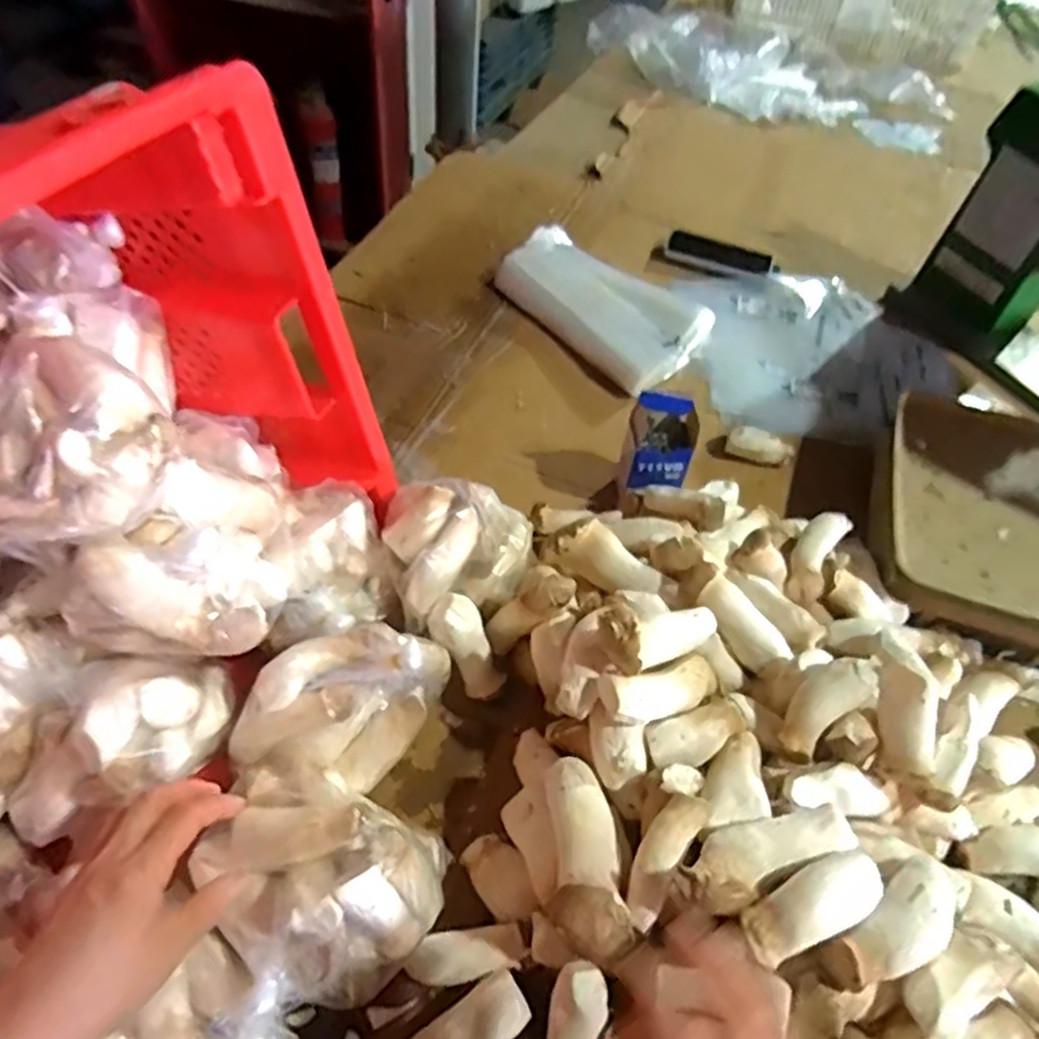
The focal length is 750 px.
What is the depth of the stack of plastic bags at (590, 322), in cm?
102.8
